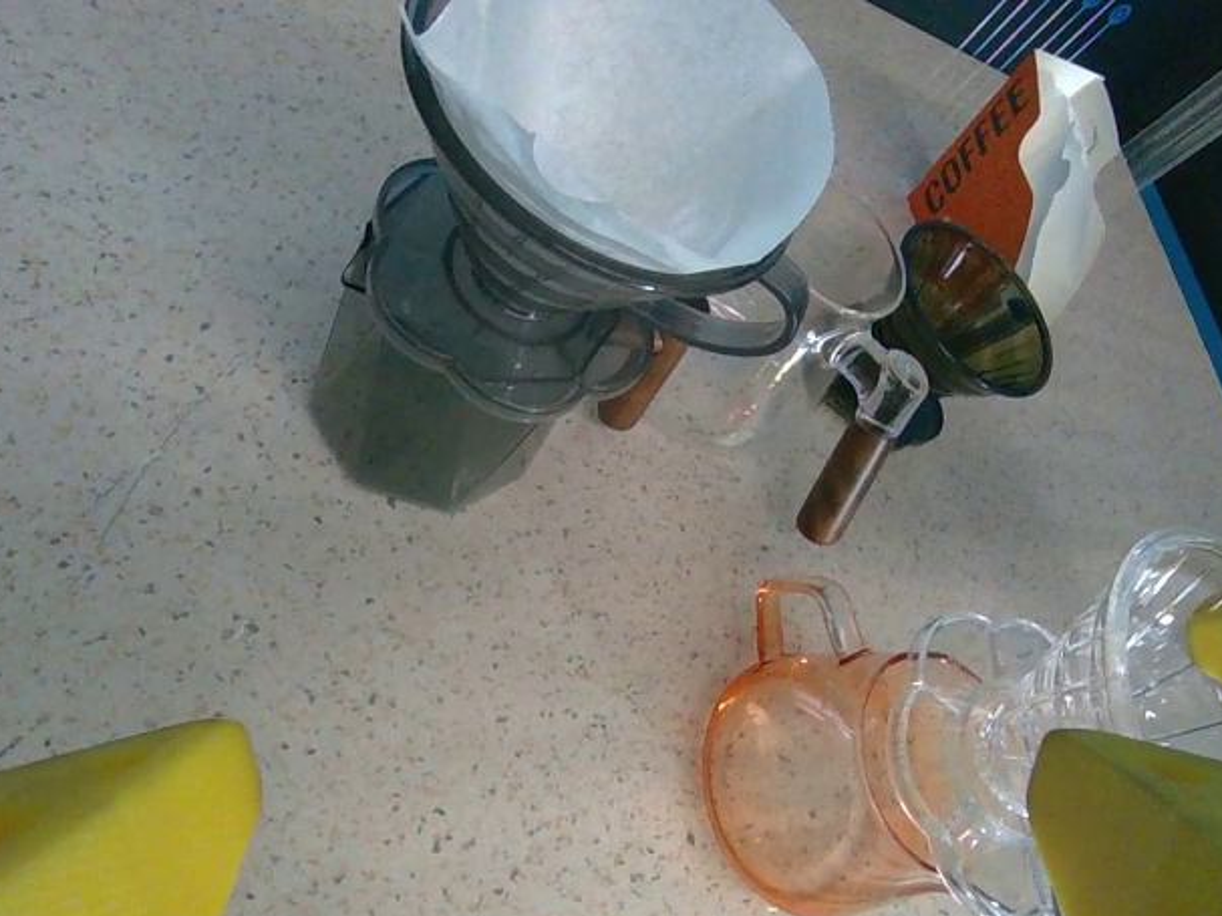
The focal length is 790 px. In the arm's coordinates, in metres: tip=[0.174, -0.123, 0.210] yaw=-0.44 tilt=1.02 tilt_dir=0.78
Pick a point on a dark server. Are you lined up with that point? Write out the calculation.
Dark server: pixel (419, 403)
Where the gripper would land if lowered vertically: (341, 827)
Gap right in the image ≈ -0.009 m (as if seen from straight overhead; perspective puts the point's pixel right of the landing spot)
Gap up in the image ≈ 0.117 m
Image right, in the arm's axes = (cos(yaw), sin(yaw)) = (cos(-0.44), sin(-0.44)) = (0.905, -0.426)
Image up, in the arm's axes = (-sin(yaw), cos(yaw)) = (0.426, 0.905)
Move = gap right × image right + gap up × image up = -0.009 × (0.905, -0.426) + 0.117 × (0.426, 0.905) = (0.042, 0.110) m
New position = tip + move = (0.174, -0.123) + (0.042, 0.110) = (0.216, -0.013) m
Length of the move = √(0.042² + 0.110²) = 0.118 m
Lined up (within 0.02 m)? 0.118 ≥ 0.02, so no
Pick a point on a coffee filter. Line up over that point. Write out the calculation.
Coffee filter: pixel (631, 121)
Where the gripper would land if lowered vertically: (341, 827)
Gap right in the image ≈ 0.018 m
Gap up in the image ≈ 0.166 m
Image right, in the arm's axes = (cos(yaw), sin(yaw)) = (cos(-0.44), sin(-0.44)) = (0.905, -0.426)
Image up, in the arm's axes = (-sin(yaw), cos(yaw)) = (0.426, 0.905)
Move = gap right × image right + gap up × image up = 0.018 × (0.905, -0.426) + 0.166 × (0.426, 0.905) = (0.087, 0.143) m
New position = tip + move = (0.174, -0.123) + (0.087, 0.143) = (0.261, 0.020) m
Length of the move = √(0.087² + 0.143²) = 0.167 m
Lined up to begin with (within 0.02 m)? 0.167 ≥ 0.02, so no
